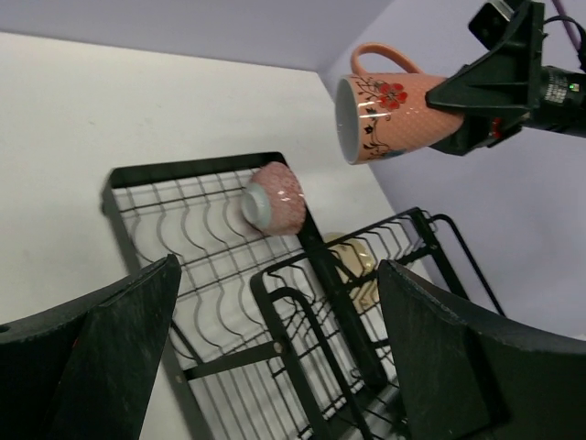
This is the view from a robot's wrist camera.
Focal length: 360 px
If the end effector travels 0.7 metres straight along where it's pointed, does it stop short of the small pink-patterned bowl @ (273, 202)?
No.
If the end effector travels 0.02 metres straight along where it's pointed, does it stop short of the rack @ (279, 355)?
No.
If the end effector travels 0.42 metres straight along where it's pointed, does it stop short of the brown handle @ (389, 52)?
No.
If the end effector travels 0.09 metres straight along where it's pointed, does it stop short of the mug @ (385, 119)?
Yes.
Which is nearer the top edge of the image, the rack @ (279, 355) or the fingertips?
The fingertips.
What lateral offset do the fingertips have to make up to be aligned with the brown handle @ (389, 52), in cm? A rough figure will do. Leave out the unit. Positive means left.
-10
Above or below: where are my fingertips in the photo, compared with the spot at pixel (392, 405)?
Above.
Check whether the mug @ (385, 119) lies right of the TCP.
Yes.
